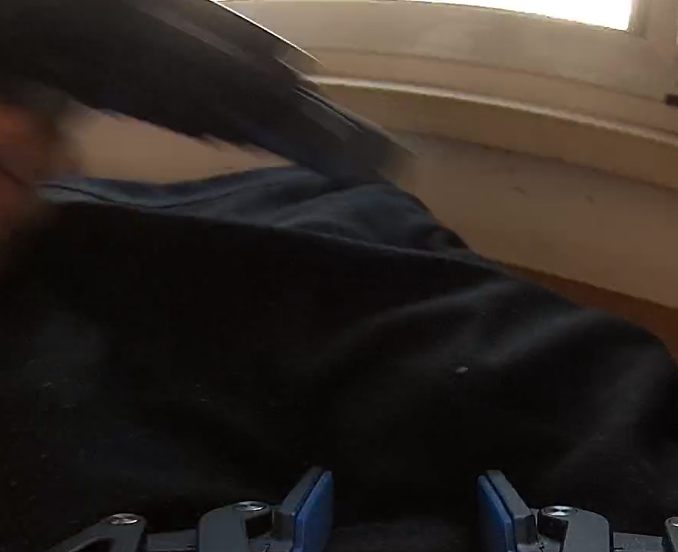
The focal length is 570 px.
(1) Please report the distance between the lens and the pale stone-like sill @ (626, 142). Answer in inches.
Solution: Roughly 13.1 in
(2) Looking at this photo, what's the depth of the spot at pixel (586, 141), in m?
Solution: Roughly 0.345 m
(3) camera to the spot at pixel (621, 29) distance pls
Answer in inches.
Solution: Roughly 16.9 in
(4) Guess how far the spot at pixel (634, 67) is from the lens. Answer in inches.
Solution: Roughly 17.0 in
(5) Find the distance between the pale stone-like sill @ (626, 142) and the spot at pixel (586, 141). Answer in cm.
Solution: Roughly 2.6 cm
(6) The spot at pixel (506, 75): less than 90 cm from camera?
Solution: Yes
